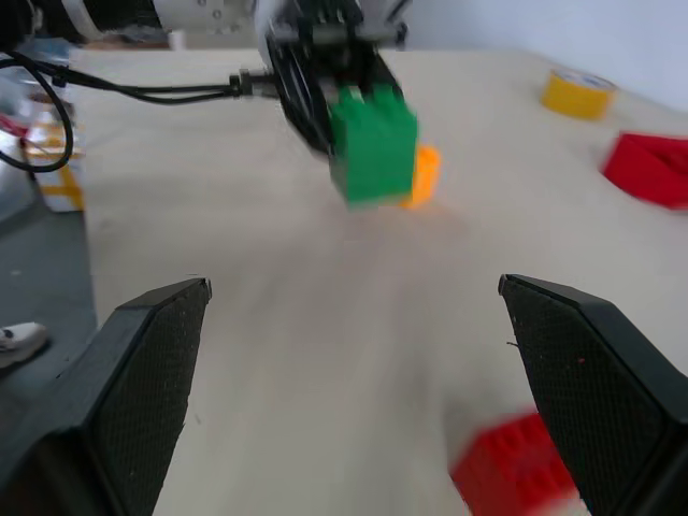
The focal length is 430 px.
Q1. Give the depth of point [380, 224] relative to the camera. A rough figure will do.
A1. 32 centimetres

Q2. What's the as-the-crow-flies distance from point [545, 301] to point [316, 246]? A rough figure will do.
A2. 21 centimetres

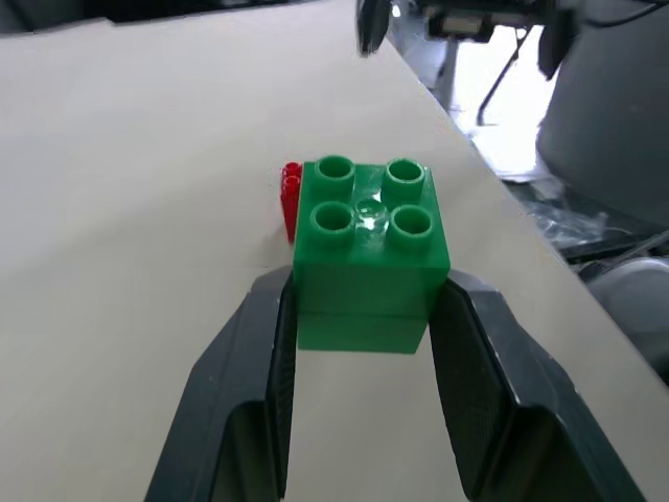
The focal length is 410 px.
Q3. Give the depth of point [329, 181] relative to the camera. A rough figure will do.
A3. 10 centimetres

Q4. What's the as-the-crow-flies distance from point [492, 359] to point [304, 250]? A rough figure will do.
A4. 4 centimetres

